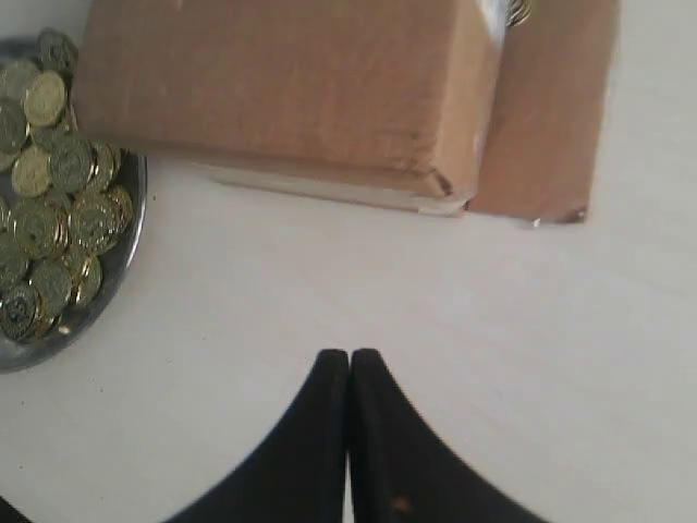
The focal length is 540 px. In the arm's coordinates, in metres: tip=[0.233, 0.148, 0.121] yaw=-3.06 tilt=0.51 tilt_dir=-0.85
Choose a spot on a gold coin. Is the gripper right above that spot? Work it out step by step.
Gold coin: pixel (29, 173)
Spot straight below the gripper: (430, 323)
Gap right in the image ≈ -0.239 m
Gap up in the image ≈ 0.077 m
Image right, in the arm's axes = (cos(yaw), sin(yaw)) = (cos(-3.06), sin(-3.06)) = (-0.997, -0.082)
Image up, in the arm's axes = (-sin(yaw), cos(yaw)) = (0.082, -0.997)
Move = gap right × image right + gap up × image up = -0.239 × (-0.997, -0.082) + 0.077 × (0.082, -0.997) = (0.245, -0.057) m
Target = tip + move = (0.233, 0.148) + (0.245, -0.057) = (0.478, 0.091) m
Distance to move = √(0.245² + (-0.057)²) = 0.252 m
Lined up (within 0.02 m)? 0.252 ≥ 0.02, so no
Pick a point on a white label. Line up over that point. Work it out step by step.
White label: pixel (494, 21)
Spot straight below the gripper: (430, 323)
Gap right in the image ≈ 0.028 m
Gap up in the image ≈ 0.113 m
Image right, in the arm's axes = (cos(yaw), sin(yaw)) = (cos(-3.06), sin(-3.06)) = (-0.997, -0.082)
Image up, in the arm's axes = (-sin(yaw), cos(yaw)) = (0.082, -0.997)
Move = gap right × image right + gap up × image up = 0.028 × (-0.997, -0.082) + 0.113 × (0.082, -0.997) = (-0.019, -0.115) m
Target = tip + move = (0.233, 0.148) + (-0.019, -0.115) = (0.214, 0.033) m
Distance to move = √((-0.019)² + (-0.115)²) = 0.117 m
Lined up before moving (within 0.02 m)? 0.117 ≥ 0.02, so no
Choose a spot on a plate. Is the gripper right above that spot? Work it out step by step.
Plate: pixel (17, 356)
Spot straight below the gripper: (430, 323)
Gap right in the image ≈ -0.227 m
Gap up in the image ≈ -0.028 m
Image right, in the arm's axes = (cos(yaw), sin(yaw)) = (cos(-3.06), sin(-3.06)) = (-0.997, -0.082)
Image up, in the arm's axes = (-sin(yaw), cos(yaw)) = (0.082, -0.997)
Move = gap right × image right + gap up × image up = -0.227 × (-0.997, -0.082) + (-0.028) × (0.082, -0.997) = (0.224, 0.047) m
Target = tip + move = (0.233, 0.148) + (0.224, 0.047) = (0.457, 0.195) m
Distance to move = √(0.224² + 0.047²) = 0.229 m
Lined up (within 0.02 m)? 0.229 ≥ 0.02, so no
